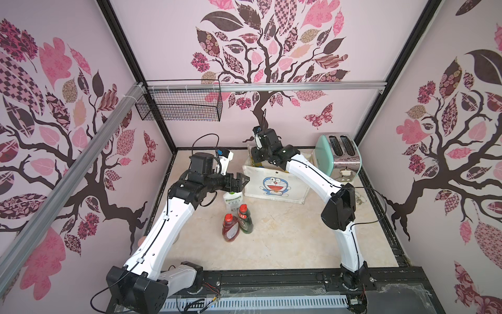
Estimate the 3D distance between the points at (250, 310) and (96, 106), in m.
0.921
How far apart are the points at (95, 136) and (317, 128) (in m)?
1.100
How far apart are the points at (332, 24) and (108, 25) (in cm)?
87.6
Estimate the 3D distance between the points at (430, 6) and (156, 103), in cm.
124.0
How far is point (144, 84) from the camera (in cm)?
90.9
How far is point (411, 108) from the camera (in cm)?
82.3
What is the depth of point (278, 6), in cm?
72.0
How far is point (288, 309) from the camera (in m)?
0.702
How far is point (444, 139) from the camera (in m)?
0.681
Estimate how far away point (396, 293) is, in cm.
73.0
